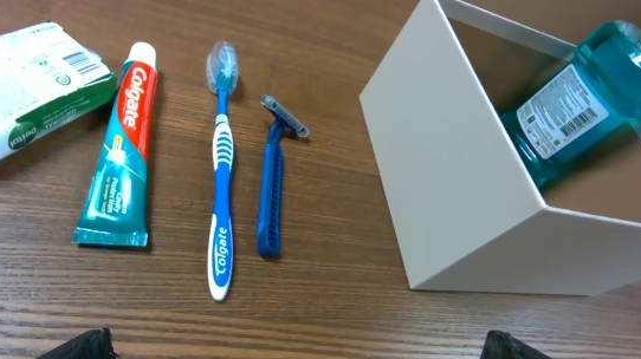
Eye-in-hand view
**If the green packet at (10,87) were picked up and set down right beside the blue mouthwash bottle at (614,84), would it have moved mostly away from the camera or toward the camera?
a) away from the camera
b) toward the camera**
a

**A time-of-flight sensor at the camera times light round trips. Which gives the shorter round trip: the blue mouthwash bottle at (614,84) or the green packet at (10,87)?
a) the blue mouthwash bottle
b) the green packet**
b

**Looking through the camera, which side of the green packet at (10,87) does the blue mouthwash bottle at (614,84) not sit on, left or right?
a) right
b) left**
b

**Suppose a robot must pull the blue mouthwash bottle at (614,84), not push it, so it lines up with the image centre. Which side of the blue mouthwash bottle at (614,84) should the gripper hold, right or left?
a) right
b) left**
b

